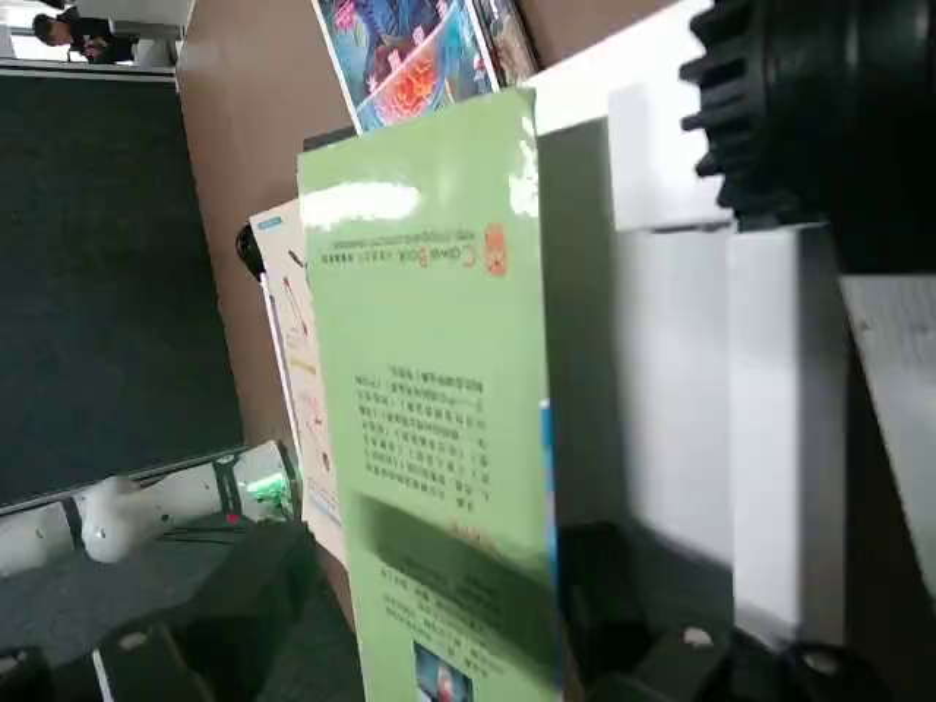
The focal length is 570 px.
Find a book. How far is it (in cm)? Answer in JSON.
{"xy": [278, 233], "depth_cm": 35.4}
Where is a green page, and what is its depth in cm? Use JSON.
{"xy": [420, 211], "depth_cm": 13.3}
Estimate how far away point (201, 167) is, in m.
1.52
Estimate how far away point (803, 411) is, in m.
0.09
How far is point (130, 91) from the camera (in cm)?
155.9
